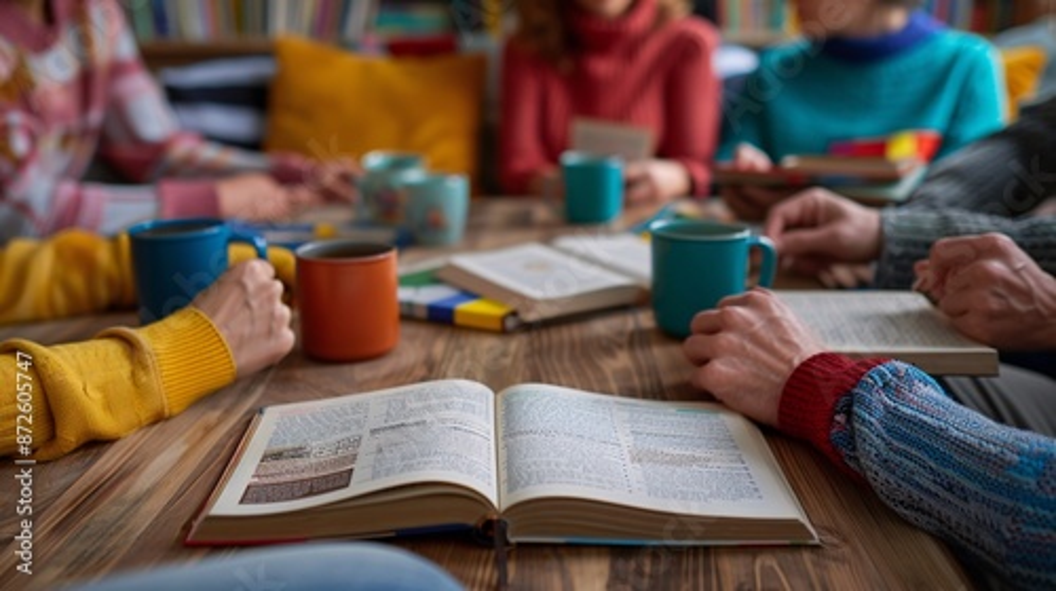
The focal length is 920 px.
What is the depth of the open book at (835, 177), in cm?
136.9
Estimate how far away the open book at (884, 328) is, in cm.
90.0
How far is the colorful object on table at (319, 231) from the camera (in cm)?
133.2
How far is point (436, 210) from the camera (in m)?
1.326
